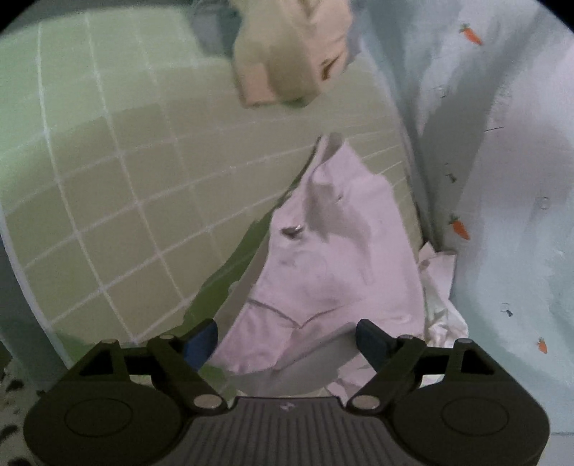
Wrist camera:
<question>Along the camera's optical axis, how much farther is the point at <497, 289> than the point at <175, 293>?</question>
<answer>about 324 millimeters</answer>
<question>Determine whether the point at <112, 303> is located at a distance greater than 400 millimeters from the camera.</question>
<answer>nope</answer>
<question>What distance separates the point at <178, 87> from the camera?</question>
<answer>about 178 millimeters</answer>
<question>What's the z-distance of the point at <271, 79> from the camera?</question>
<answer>about 228 millimeters</answer>
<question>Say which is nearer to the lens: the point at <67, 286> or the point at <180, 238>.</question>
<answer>the point at <67, 286></answer>
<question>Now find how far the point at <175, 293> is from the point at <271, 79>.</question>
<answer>about 223 millimeters</answer>
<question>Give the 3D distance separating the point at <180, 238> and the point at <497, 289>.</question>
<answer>about 684 millimeters</answer>
